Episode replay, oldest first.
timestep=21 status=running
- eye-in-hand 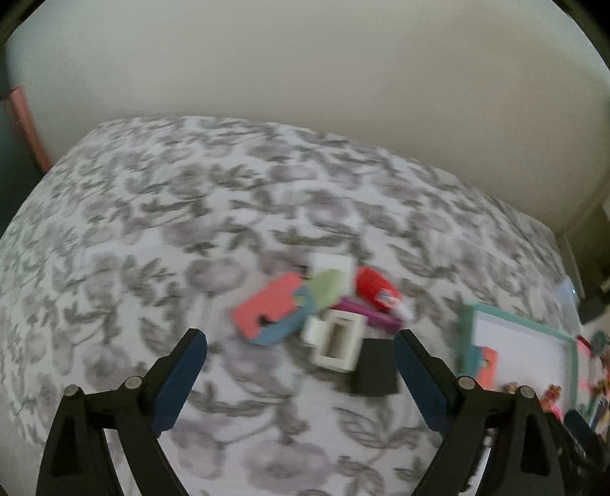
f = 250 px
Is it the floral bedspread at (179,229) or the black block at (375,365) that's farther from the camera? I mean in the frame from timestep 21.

the floral bedspread

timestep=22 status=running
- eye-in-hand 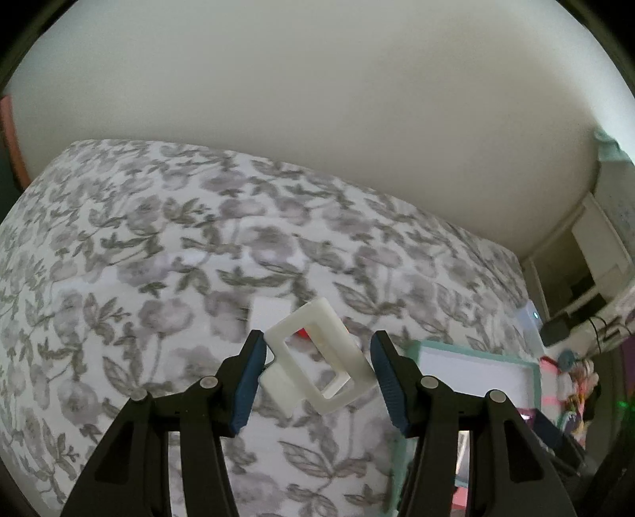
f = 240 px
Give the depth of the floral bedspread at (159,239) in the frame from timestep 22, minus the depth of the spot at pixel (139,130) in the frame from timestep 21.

-14.5 centimeters

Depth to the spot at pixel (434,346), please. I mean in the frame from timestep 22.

~25.6 centimeters

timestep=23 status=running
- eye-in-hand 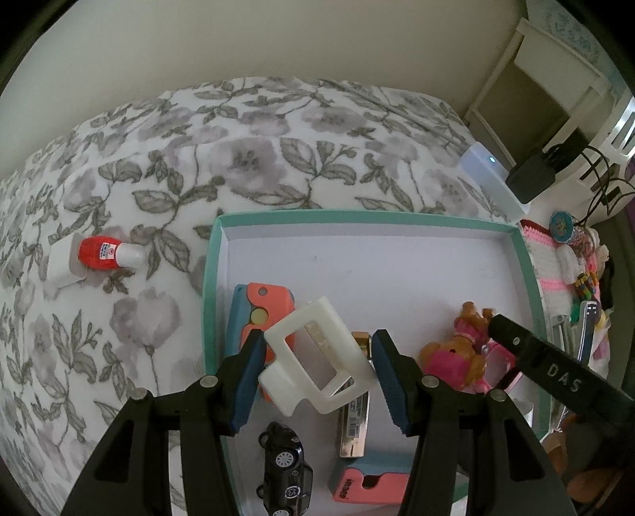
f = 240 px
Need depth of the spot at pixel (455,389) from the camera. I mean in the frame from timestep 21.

~6.2 centimeters

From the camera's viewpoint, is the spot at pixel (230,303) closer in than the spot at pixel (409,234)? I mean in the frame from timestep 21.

yep

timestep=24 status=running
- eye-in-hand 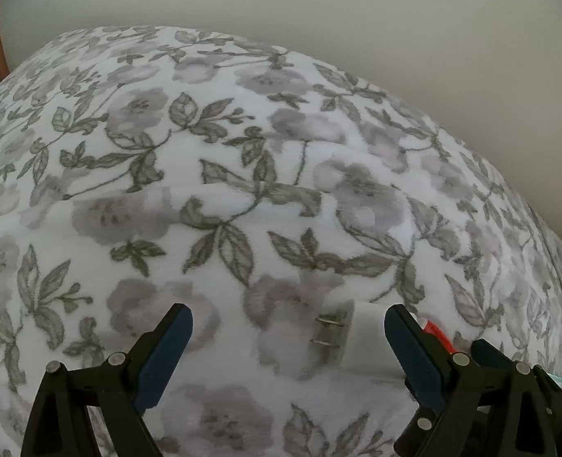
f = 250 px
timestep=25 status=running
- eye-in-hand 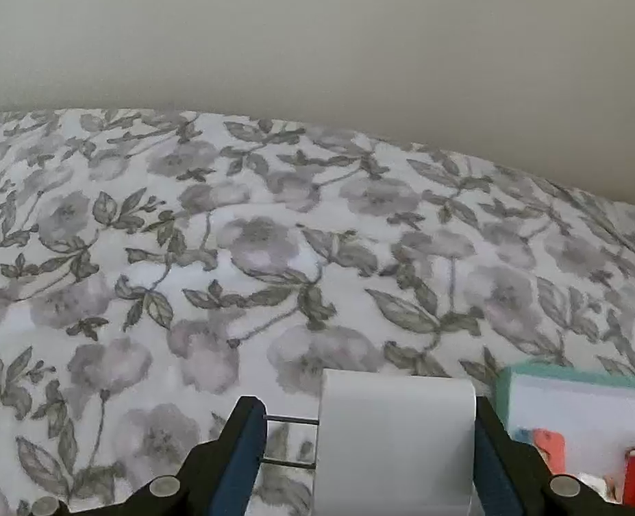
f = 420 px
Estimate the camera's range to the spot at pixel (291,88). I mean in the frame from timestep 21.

~39.9 centimeters

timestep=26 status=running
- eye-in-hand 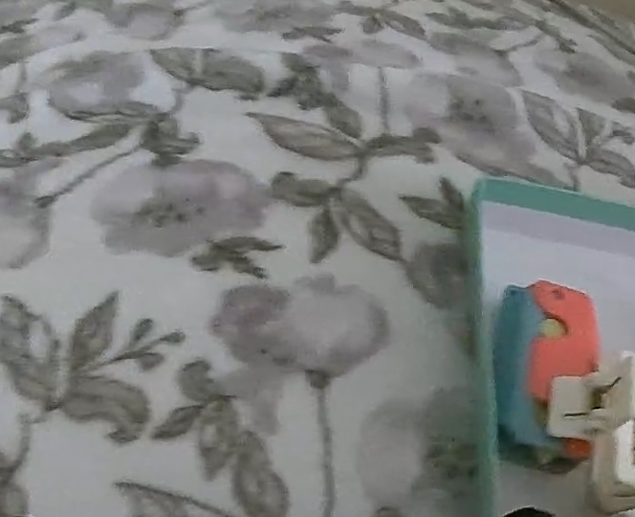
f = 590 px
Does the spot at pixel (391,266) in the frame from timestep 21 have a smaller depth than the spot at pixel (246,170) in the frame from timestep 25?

yep

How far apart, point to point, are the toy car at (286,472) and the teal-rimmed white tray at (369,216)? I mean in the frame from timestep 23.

~17.6 centimeters

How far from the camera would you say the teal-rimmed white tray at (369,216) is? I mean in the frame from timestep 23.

~17.3 centimeters

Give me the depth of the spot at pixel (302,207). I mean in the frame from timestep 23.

~19.7 centimeters

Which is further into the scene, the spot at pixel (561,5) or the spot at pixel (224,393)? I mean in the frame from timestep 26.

the spot at pixel (561,5)

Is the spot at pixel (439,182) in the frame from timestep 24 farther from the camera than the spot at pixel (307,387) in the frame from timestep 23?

yep

